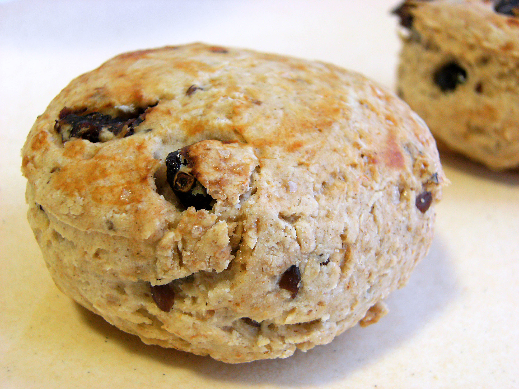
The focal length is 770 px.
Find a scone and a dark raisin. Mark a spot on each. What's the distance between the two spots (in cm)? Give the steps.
Scone: at (231, 199), depth ~ 12.5 cm
Dark raisin: at (96, 124), depth ~ 13.8 cm
Difference across the image ~ 2.8 cm
Depth difference = 13.8 - 12.5 = 1.3 cm
Distance = sqrt(difference across the image**2 + depth difference**2) = sqrt(2.8**2 + 1.3**2) = 3.1 cm
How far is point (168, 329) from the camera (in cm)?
13.0
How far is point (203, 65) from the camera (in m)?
0.149
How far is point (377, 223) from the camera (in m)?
0.135
